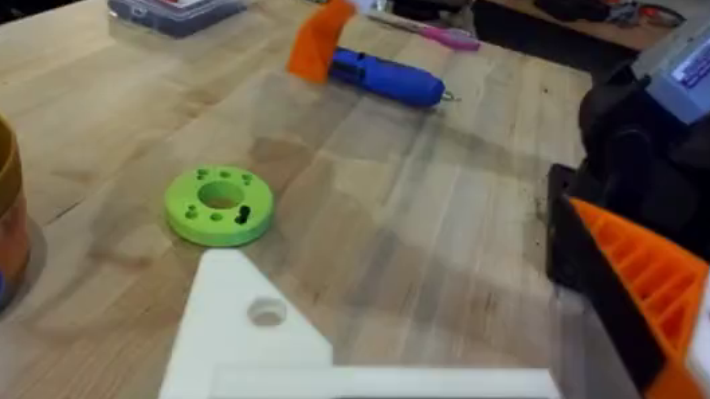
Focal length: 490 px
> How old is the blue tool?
Can't tell from the photo.
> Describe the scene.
A light wooden tabletop holds a round green part with holes in it and a blue handheld tool farther back. A white piece with a round hole reaches in from the bottom, and black and orange parts are at the right edge. Other items sit around the edges of the table, including a clear container at the top left.
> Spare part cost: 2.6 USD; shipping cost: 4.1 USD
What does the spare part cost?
The spare part costs 2.6 USD.
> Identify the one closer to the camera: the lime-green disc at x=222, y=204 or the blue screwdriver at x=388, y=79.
lime-green disc
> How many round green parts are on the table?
Just one.
